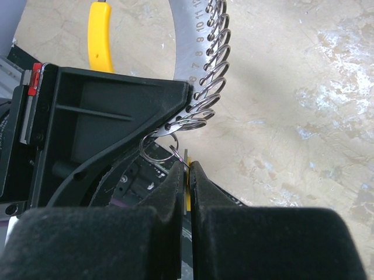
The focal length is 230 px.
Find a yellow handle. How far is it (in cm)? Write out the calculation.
Pixel: (100, 35)
Edge pixels: (87, 38), (109, 37)
Span in the image = √((109 - 87)² + (38 - 37)²) = 22 px
Real span ≈ 1.5 cm
Distance = focal length · real span / span in the image = 230 · 1.5 / 22 = 15.7 cm
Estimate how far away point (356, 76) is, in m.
0.312
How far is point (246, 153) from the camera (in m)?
0.359
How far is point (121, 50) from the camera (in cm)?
39.5
